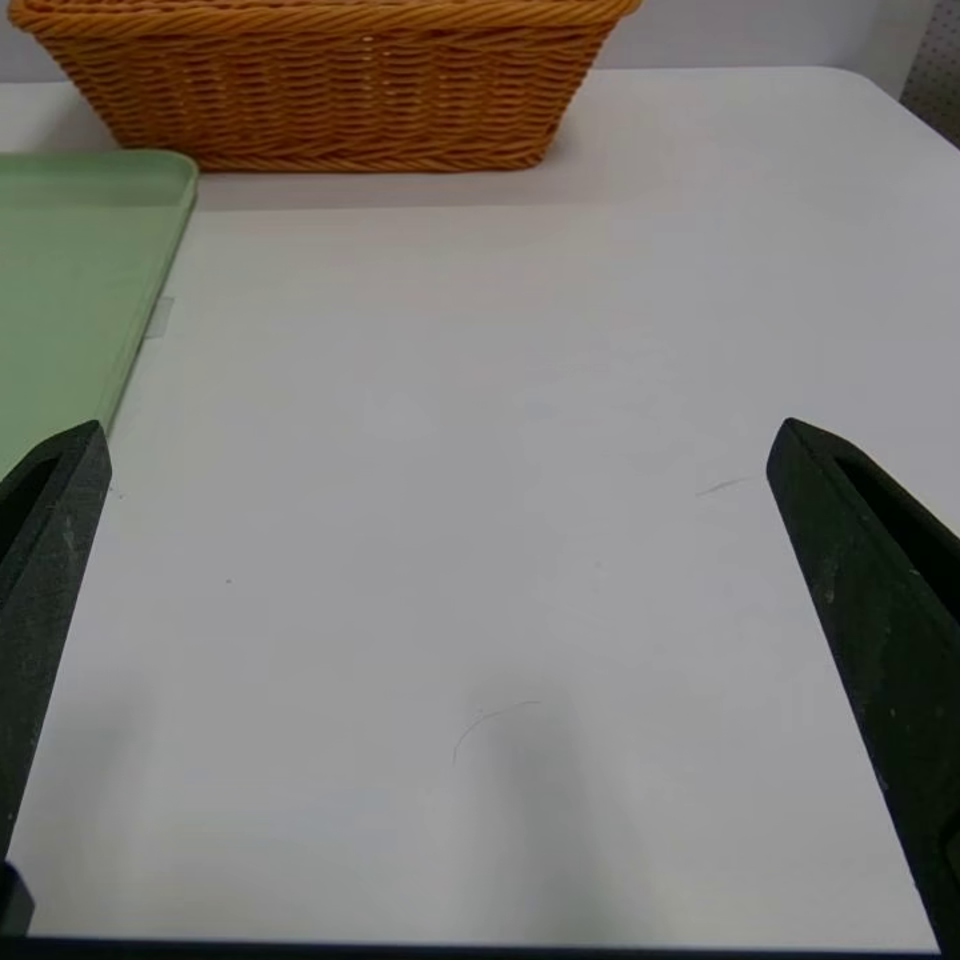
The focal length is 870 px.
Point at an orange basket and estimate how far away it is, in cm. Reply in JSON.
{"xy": [328, 92], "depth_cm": 41.2}
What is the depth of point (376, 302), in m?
0.356
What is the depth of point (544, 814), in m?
0.191
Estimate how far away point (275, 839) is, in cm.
18.8
